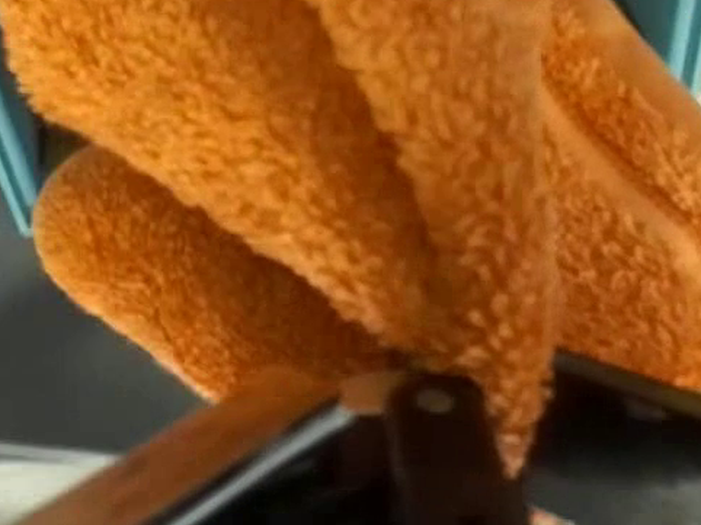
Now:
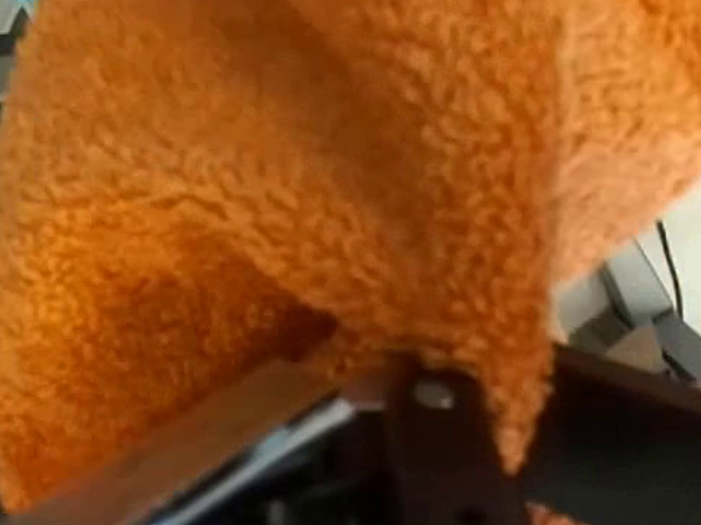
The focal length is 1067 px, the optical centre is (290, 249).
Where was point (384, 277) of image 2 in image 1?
moved
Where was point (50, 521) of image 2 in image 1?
on the gripper
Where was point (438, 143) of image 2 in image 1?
moved
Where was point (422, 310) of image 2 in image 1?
moved
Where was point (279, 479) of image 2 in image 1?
on the gripper
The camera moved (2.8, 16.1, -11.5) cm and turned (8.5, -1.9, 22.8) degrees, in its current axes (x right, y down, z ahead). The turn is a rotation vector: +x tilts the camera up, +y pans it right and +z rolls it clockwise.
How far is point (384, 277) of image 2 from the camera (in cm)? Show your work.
In image 1: it moved, so can't triangulate
Estimated depth ~ 13.4 cm
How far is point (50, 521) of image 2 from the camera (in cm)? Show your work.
In image 1: it moves with the camera, so can't triangulate
Estimated depth ~ 10.1 cm
